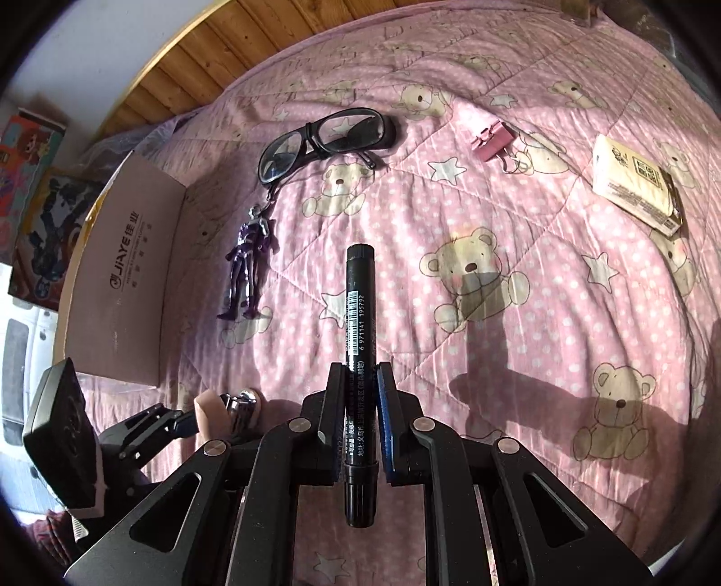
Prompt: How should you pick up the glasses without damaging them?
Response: Grip them gently by the frame, and avoid squeezing or scratching the lenses.

Prompt: Figure out whether the cardboard box at (122, 279) or the black marker at (359, 360) is nearer the camera.
Response: The black marker.

Prompt: Find the real distance, not the image one, between the black marker at (359, 360) and the spot at pixel (516, 270).
Response: Roughly 0.106 metres.

Prompt: Say how far the cardboard box at (122, 279) is from the bedspread at (518, 216).
Response: Roughly 0.378 metres.

Prompt: Can you tell if the bedspread at (518, 216) is more than 0.1 metres away from the camera?
Response: Yep.

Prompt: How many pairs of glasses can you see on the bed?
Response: There is one pair of glasses on the bed.

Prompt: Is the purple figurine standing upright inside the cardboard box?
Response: No, the purple figurine is lying on the bedspread outside the box.

